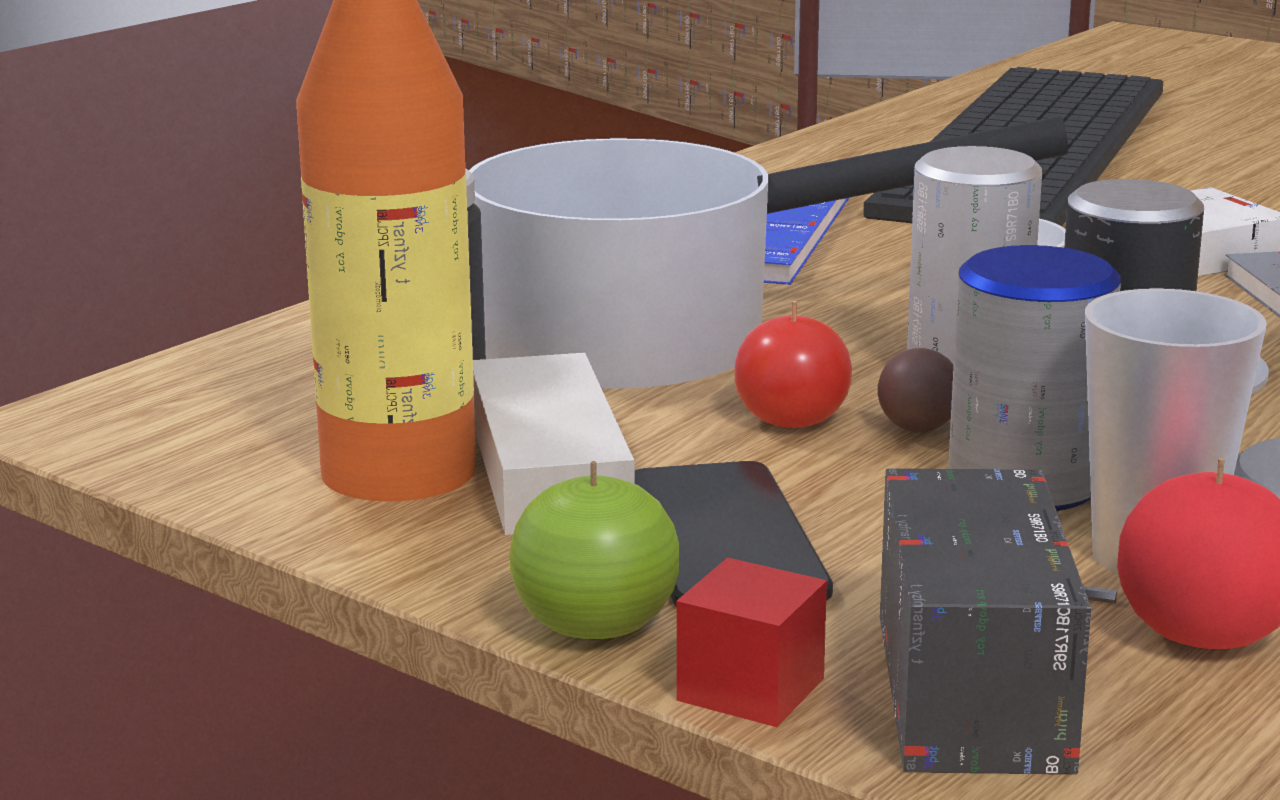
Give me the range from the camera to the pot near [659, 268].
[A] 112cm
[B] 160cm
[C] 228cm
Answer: [A]
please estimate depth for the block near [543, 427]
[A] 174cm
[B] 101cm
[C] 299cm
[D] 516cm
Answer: [B]
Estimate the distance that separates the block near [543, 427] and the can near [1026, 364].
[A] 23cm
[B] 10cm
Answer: [A]
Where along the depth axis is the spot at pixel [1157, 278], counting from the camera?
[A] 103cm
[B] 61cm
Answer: [A]
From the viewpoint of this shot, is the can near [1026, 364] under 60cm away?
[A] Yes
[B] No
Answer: [B]
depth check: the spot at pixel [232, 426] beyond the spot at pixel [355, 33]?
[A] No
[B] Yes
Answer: [B]
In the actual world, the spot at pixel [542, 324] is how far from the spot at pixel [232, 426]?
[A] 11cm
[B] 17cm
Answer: [B]
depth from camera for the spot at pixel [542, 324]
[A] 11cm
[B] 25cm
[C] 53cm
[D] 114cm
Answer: [D]
